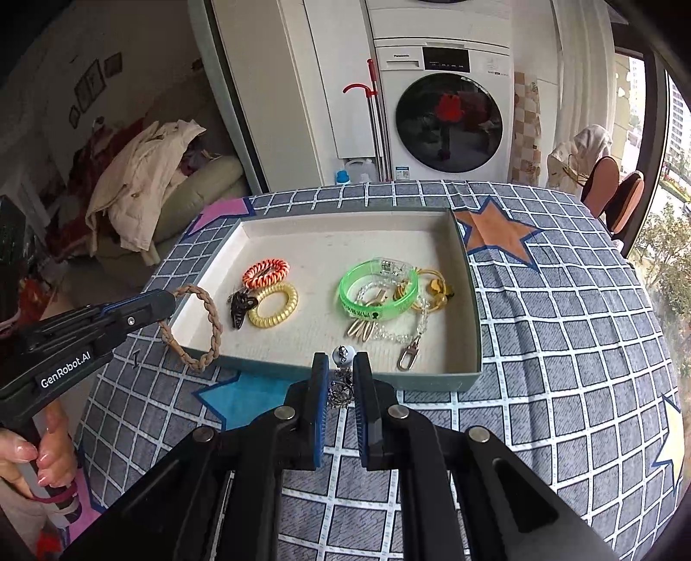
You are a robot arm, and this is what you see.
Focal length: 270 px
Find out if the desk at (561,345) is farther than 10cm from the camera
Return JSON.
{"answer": true}
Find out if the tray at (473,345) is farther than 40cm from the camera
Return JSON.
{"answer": false}
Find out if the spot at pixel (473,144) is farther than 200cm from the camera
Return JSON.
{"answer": false}
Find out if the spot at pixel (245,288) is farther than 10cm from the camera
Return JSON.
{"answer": true}
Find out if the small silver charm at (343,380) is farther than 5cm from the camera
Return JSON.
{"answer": true}
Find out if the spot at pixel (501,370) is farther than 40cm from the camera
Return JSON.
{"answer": false}
